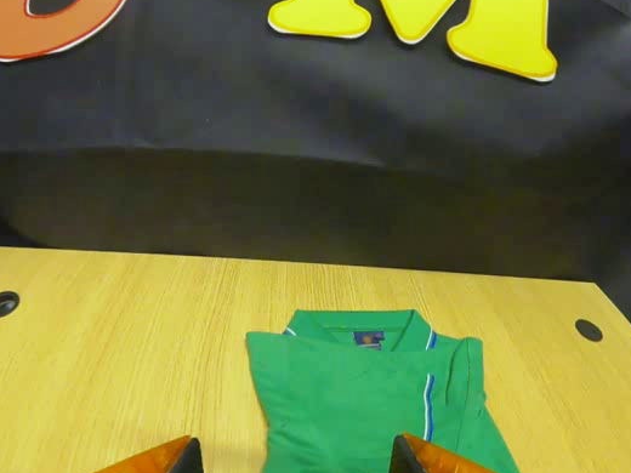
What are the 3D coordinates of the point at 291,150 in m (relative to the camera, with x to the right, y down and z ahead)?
(-0.026, -0.109, 0.424)

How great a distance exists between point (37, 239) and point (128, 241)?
150 millimetres

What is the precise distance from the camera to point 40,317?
13.94 inches

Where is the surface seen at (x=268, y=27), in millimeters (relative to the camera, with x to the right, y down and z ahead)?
(-46, -251, 349)

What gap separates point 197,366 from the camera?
12.90 inches

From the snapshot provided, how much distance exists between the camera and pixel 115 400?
27.6cm

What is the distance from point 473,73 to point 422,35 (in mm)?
75

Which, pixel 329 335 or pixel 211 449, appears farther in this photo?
pixel 329 335

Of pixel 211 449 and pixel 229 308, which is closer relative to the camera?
pixel 211 449

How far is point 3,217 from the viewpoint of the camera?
0.422 metres

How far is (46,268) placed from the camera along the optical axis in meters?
0.430

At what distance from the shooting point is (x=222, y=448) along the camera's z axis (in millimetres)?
252

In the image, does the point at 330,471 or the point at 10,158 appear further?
the point at 10,158

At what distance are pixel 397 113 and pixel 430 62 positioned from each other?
0.079 metres

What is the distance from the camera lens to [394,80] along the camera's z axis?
0.388m

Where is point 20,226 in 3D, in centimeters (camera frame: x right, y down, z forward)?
(-41.5, -3.5, 43.4)

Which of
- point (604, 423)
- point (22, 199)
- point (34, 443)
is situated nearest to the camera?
point (34, 443)

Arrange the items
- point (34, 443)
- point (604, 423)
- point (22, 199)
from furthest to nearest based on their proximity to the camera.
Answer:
point (22, 199)
point (604, 423)
point (34, 443)

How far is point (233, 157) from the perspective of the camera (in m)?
0.422

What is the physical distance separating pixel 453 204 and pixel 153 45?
0.414 metres

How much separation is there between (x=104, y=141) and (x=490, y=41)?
1.503ft

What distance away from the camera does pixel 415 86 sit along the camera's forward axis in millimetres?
392

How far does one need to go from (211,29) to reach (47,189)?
0.299 metres
